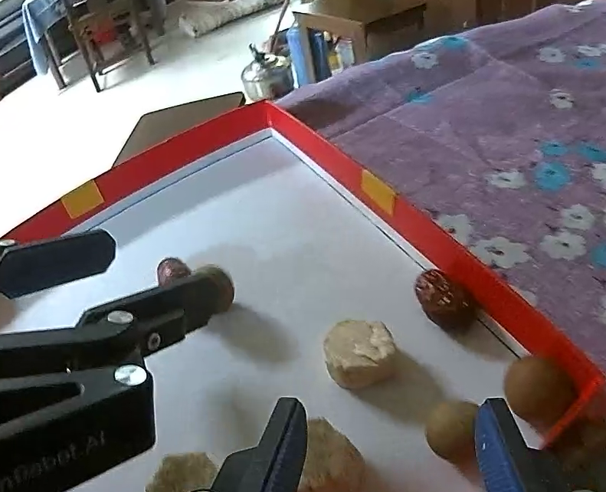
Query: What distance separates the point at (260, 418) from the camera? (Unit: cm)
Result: Somewhere near 17.1 cm.
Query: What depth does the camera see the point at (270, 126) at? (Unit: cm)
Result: Estimated at 30.9 cm.
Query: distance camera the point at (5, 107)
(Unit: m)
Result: About 3.166 m from the camera.
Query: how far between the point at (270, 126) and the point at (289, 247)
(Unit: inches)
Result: Roughly 4.4 in in a straight line.
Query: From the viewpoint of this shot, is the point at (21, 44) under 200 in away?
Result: Yes
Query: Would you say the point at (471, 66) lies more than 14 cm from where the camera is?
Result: Yes
